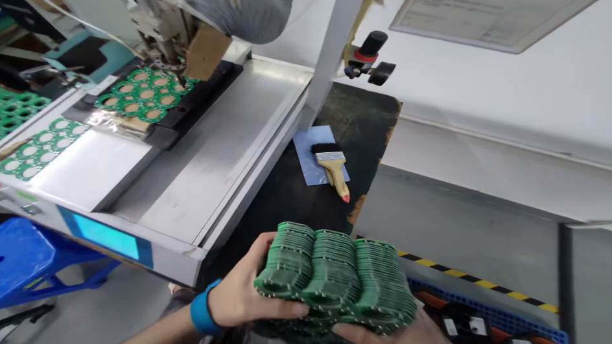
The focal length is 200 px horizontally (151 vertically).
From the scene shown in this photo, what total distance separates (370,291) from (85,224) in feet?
1.373

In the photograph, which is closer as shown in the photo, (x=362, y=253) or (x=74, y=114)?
(x=362, y=253)

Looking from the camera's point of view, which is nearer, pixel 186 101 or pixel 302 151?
pixel 186 101

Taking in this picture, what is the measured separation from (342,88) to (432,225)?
146.8cm

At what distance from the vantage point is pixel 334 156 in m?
0.518

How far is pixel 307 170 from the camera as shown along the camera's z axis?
500mm

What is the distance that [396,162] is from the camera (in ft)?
3.671

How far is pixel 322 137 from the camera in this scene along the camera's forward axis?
0.548 m

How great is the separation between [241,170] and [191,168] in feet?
0.285

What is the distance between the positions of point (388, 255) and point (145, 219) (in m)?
0.323

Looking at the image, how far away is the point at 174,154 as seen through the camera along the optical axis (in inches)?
12.75

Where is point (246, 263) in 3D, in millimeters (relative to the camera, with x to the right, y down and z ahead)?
(-65, 133, 213)

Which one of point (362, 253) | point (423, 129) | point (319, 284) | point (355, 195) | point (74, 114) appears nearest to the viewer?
point (319, 284)

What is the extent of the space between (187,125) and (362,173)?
1.323 ft

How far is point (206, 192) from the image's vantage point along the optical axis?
0.305 m

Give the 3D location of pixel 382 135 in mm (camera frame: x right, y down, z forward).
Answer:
(195, -128, 583)

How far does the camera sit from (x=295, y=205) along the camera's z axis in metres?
0.459

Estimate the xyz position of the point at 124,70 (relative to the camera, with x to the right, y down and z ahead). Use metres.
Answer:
(-0.310, -0.233, 0.296)

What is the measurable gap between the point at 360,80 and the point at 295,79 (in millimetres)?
763

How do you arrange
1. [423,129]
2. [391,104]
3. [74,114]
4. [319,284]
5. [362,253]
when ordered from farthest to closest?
1. [423,129]
2. [391,104]
3. [74,114]
4. [362,253]
5. [319,284]

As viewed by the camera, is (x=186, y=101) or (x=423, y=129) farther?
(x=423, y=129)

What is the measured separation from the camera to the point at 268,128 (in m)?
0.375

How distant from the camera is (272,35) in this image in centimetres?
31.2
